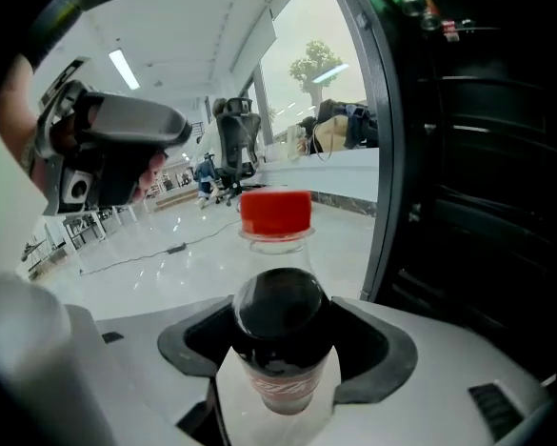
From the camera's viewpoint, the farther of the surface at (212, 258) and the surface at (265, 115) is the surface at (265, 115).
The camera depth at the surface at (353, 243) is 0.62 metres.
From the camera's viewpoint, the closer of the surface at (268, 111) and the surface at (256, 132) is the surface at (256, 132).
The distance from the camera to the surface at (305, 135) is 1.09 metres.
Measured from the camera, the surface at (232, 152) is 1.46 metres away.
Going straight from the surface at (256, 132) to the surface at (305, 135) covers 0.70 metres.
